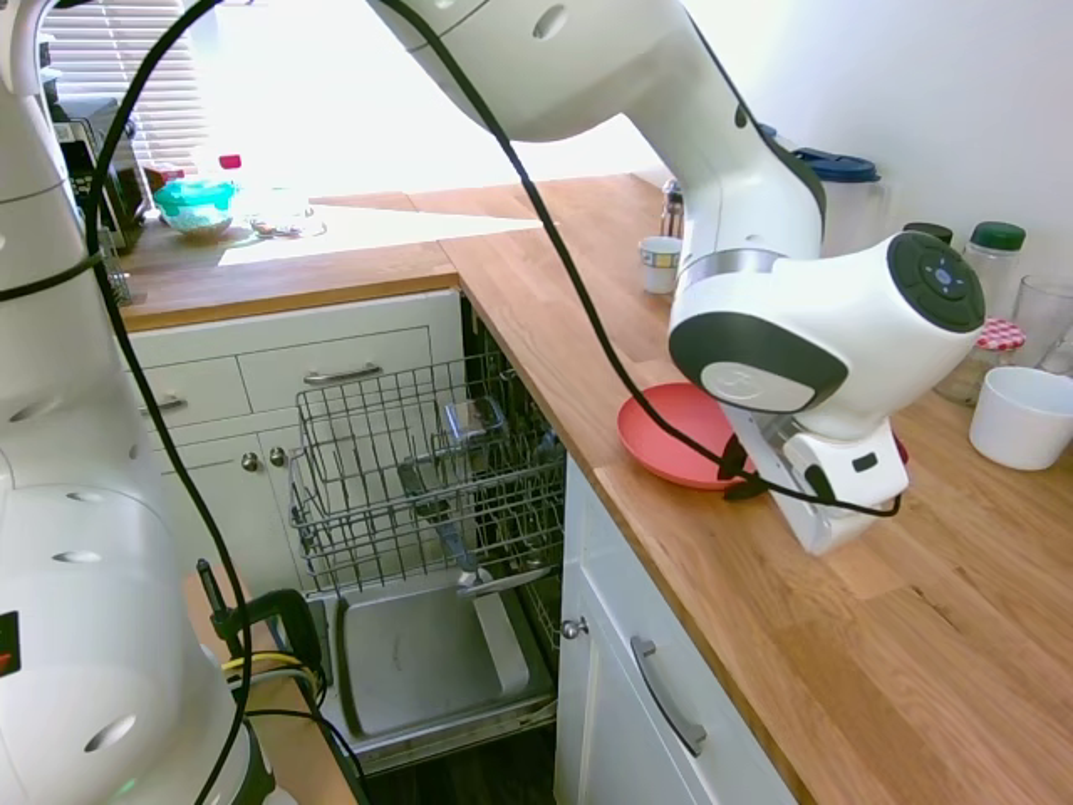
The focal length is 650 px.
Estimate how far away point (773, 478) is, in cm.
55.9
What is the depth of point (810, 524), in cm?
52.8
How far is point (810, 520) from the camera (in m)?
0.53
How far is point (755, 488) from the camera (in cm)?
60.5
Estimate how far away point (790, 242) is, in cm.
41.2
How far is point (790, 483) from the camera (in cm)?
53.9
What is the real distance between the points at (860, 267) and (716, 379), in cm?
10.5
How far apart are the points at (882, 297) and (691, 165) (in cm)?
15.2
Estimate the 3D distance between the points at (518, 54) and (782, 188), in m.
0.24
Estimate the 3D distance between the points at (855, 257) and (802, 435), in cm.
14.4
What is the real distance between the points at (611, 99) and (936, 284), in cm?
21.5
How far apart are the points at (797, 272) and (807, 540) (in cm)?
25.3
